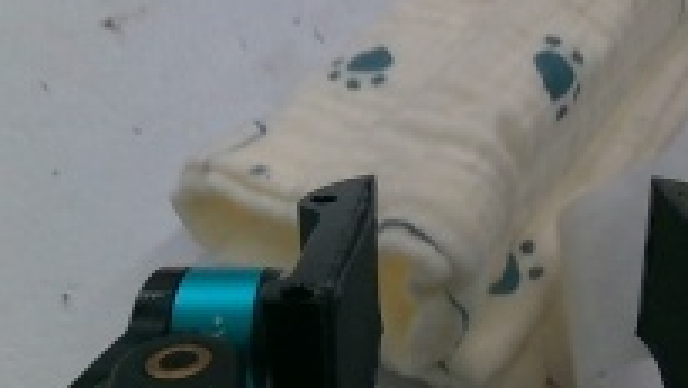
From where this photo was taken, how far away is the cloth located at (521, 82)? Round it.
The range from the camera to the cloth located at (521, 82) is 0.13 m.
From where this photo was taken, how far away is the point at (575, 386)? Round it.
The range from the camera to the point at (575, 386) is 0.14 m.
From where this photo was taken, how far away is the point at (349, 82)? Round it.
The range from the camera to the point at (349, 82) is 0.15 m.
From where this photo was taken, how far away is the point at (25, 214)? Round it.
The range from the camera to the point at (25, 214) is 0.18 m.
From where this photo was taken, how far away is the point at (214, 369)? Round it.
The range from the camera to the point at (214, 369) is 0.07 m.
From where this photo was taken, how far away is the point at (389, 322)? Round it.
The range from the camera to the point at (389, 322) is 0.11 m.
